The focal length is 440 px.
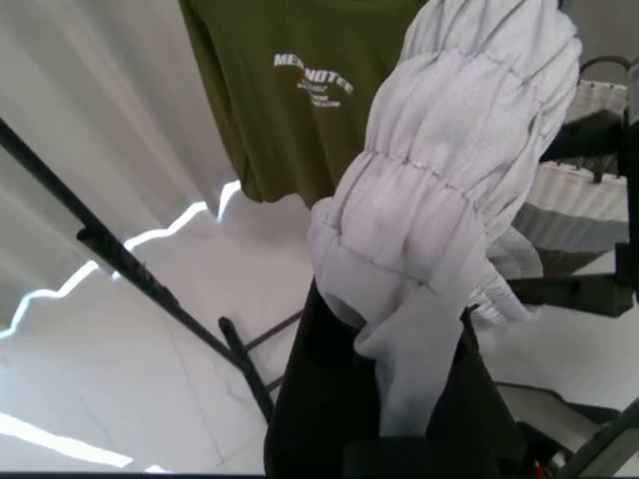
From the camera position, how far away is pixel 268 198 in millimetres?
941

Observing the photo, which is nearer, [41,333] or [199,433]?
[199,433]

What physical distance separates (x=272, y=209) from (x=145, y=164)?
17.45 inches

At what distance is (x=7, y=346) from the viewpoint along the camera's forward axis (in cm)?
143.0

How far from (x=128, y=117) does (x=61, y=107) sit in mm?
169

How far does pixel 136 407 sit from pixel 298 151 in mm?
924

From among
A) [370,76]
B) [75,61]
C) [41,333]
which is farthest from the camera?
[41,333]

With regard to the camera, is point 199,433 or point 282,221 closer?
point 199,433

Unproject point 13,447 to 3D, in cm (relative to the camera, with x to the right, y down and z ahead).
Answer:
(-87.9, 60.0, 123.6)

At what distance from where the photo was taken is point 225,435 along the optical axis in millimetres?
1160

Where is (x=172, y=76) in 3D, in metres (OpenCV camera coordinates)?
(-0.419, -0.465, 1.231)

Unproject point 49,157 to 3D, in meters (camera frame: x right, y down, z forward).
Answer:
(-0.752, -0.229, 1.206)

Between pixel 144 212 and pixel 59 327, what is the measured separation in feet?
1.554

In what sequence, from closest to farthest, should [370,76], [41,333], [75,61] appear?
[370,76]
[75,61]
[41,333]

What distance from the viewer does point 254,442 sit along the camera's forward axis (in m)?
1.136

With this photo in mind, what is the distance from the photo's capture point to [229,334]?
4.272ft

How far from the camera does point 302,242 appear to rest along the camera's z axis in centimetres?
145.8

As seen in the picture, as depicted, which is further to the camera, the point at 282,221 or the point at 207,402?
the point at 282,221

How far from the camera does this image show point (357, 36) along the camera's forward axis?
57.0 cm

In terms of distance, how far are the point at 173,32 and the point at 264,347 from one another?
35.98 inches

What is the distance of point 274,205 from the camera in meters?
1.562

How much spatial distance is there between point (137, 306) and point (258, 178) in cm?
79.3

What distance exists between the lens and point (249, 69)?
0.697 meters
